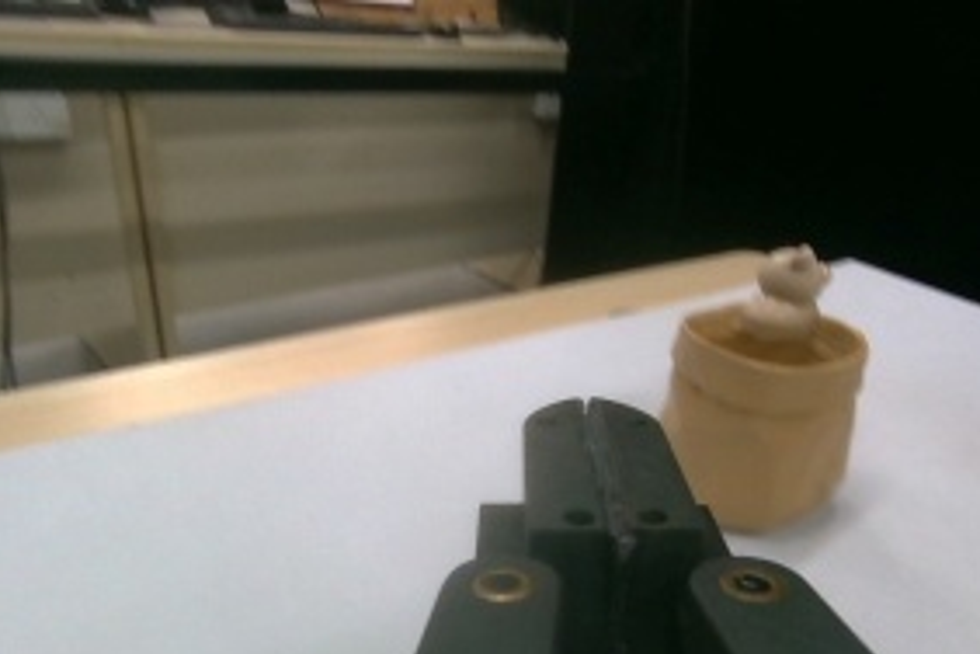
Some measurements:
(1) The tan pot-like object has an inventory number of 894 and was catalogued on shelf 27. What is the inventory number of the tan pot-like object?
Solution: Its inventory number is 894.
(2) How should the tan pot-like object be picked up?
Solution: Grip its sides gently, keeping it upright.
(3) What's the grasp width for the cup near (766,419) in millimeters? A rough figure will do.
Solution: 74 mm
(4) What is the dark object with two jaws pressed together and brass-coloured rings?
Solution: It is a gripper with its jaws closed.
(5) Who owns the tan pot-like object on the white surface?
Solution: I can't tell from the photo who owns it.
